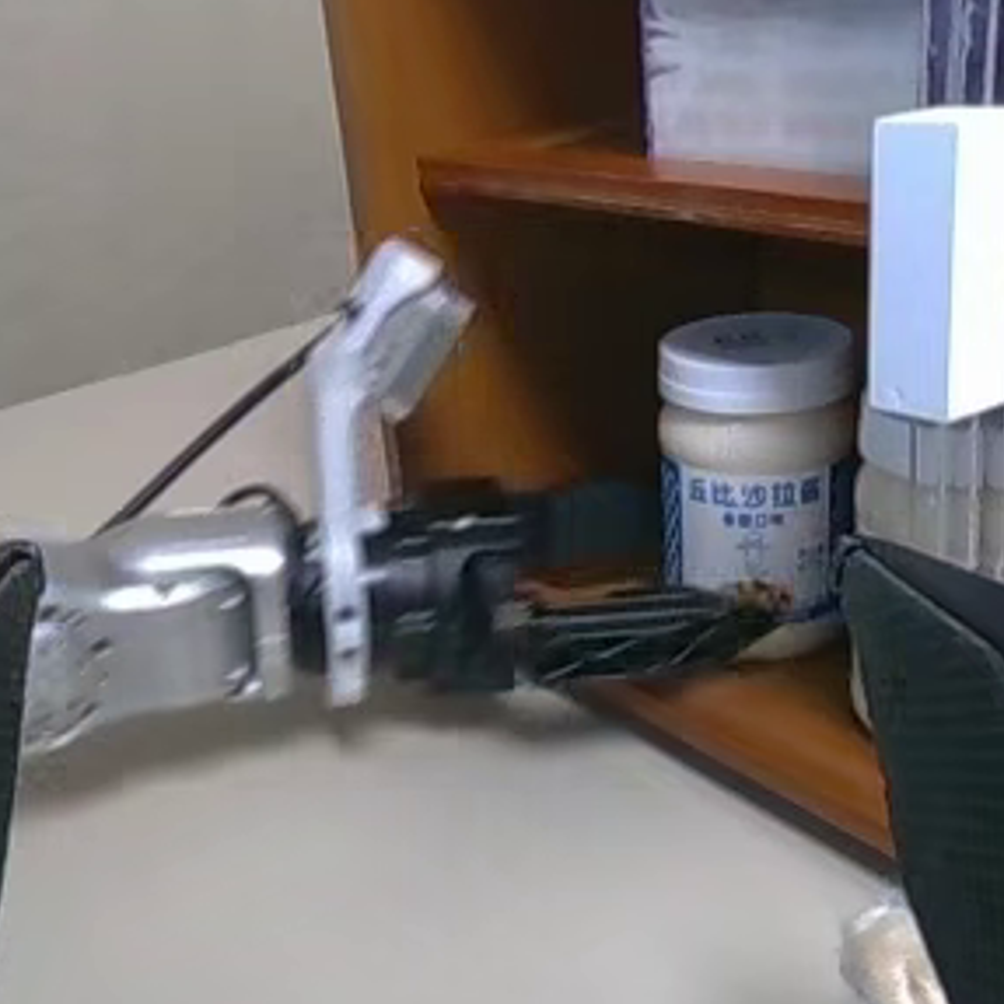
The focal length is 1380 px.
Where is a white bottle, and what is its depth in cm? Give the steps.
Pixel: (760, 386)
Edges: (759, 316), (759, 659)
Size in pixels = 659 - 316 = 343 px
Physical size ≈ 10.2 cm
Distance = focal length * physical size / size in pixels = 1380 * 10.2 / 343 = 41.0 cm
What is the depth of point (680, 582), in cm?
41.7
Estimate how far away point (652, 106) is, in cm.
38.0
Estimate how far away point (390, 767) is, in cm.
42.9
